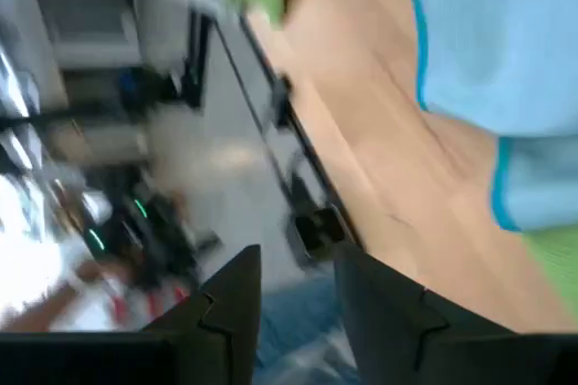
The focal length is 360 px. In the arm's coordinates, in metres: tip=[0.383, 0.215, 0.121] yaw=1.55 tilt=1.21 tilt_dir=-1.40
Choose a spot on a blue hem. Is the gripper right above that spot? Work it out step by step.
Blue hem: pixel (502, 217)
Spot straight below the gripper: (518, 202)
Offset right in the image ≈ -0.003 m
Offset up in the image ≈ -0.008 m
Image right, in the arm's axes = (cos(yaw), sin(yaw)) = (cos(1.55), sin(1.55)) = (0.021, 1.000)
Image up, in the arm's axes = (-sin(yaw), cos(yaw)) = (-1.000, 0.021)
Move = offset right × image right + offset up × image up = -0.003 × (0.021, 1.000) + (-0.008) × (-1.000, 0.021) = (0.008, -0.003) m
New position = tip + move = (0.383, 0.215) + (0.008, -0.003) = (0.391, 0.212) m
Length of the move = √(0.008² + (-0.003)²) = 0.009 m
Lined up (within 0.02 m)? 0.009 < 0.02, so yes
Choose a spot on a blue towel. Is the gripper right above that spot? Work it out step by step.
Blue towel: pixel (517, 50)
Spot straight below the gripper: (518, 202)
Offset right in the image ≈ -0.034 m
Offset up in the image ≈ 0.050 m
Image right, in the arm's axes = (cos(yaw), sin(yaw)) = (cos(1.55), sin(1.55)) = (0.021, 1.000)
Image up, in the arm's axes = (-sin(yaw), cos(yaw)) = (-1.000, 0.021)
Move = offset right × image right + offset up × image up = -0.034 × (0.021, 1.000) + 0.050 × (-1.000, 0.021) = (-0.051, -0.033) m
New position = tip + move = (0.383, 0.215) + (-0.051, -0.033) = (0.332, 0.182) m
Length of the move = √((-0.051)² + (-0.033)²) = 0.061 m
Lined up (within 0.02 m)? 0.061 ≥ 0.02, so no
